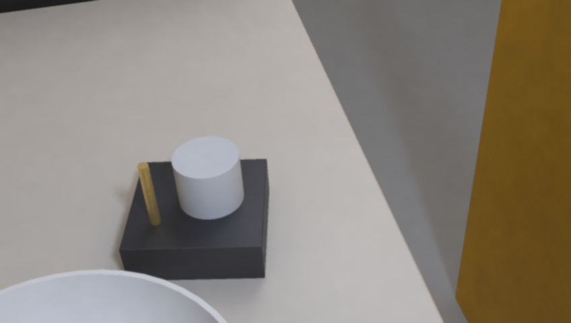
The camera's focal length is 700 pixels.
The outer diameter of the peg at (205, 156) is 5.3 centimeters.
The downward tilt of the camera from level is 39°.
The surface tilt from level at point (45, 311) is 77°.
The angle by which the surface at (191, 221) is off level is 1°.
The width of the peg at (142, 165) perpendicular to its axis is 0.8 centimeters.
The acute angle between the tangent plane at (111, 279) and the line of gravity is 1°.
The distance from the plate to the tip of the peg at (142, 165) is 5.8 centimeters.
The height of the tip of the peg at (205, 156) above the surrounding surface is 4.2 centimeters.
